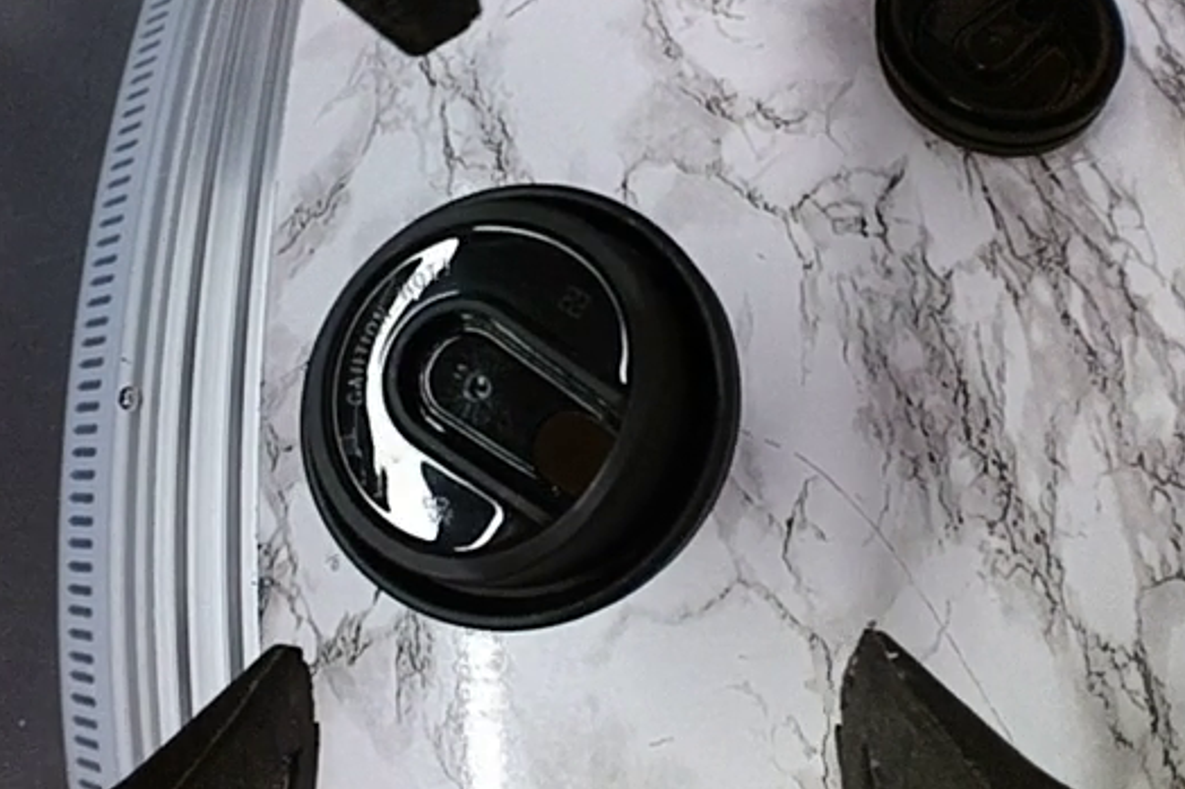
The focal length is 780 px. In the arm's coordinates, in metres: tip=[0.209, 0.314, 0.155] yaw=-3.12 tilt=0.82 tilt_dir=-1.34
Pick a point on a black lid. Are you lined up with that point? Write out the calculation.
Black lid: pixel (1000, 28)
Going straight down, the gripper lands at: (679, 613)
Error right in the image ≈ 0.131 m
Error up in the image ≈ 0.187 m
Image right, in the arm's axes = (cos(yaw), sin(yaw)) = (cos(-3.12), sin(-3.12)) = (-1.000, -0.022)
Image up, in the arm's axes = (-sin(yaw), cos(yaw)) = (0.022, -1.000)
Move = error right * image right + error up * image up = 0.131 * (-1.000, -0.022) + 0.187 * (0.022, -1.000) = (-0.127, -0.190) m
Target = tip + move = (0.209, 0.314) + (-0.127, -0.190) = (0.082, 0.124) m
Distance to move = sqrt((-0.127)^2 + (-0.190)^2) = 0.229 m
Lined up (within 0.02 m)? 0.229 >= 0.02, so no
